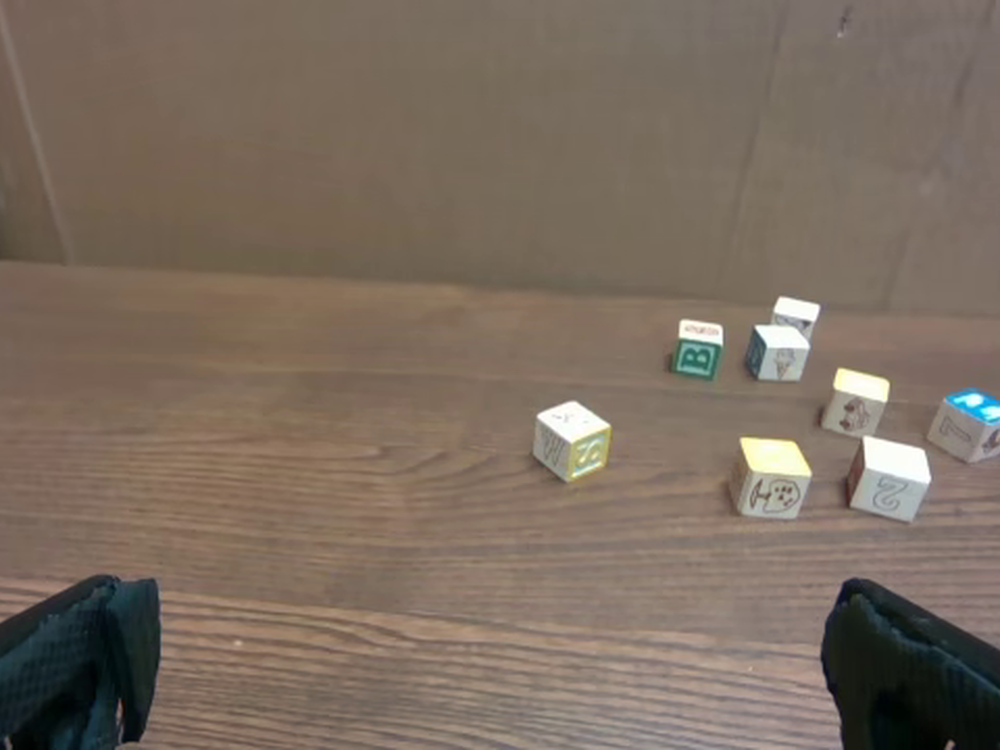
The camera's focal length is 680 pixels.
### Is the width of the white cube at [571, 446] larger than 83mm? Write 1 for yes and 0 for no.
0

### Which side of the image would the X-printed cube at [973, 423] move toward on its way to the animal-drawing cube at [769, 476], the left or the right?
Left

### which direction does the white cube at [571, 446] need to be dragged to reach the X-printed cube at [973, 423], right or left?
Right

